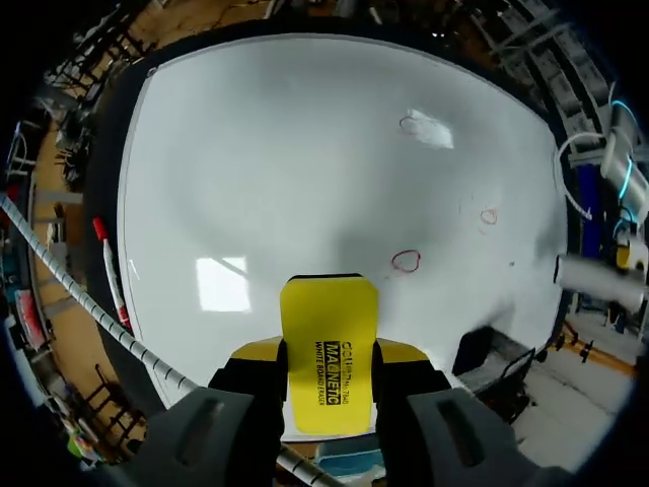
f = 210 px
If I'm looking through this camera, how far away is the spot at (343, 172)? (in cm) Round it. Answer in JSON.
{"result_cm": 20}
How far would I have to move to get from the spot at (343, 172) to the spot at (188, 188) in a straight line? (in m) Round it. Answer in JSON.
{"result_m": 0.17}
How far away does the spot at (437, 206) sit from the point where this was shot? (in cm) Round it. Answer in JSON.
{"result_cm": 22}
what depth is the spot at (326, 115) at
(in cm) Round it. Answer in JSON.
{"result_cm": 20}
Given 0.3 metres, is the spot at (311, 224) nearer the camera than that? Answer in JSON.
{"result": true}
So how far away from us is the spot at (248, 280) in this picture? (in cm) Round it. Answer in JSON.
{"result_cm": 20}
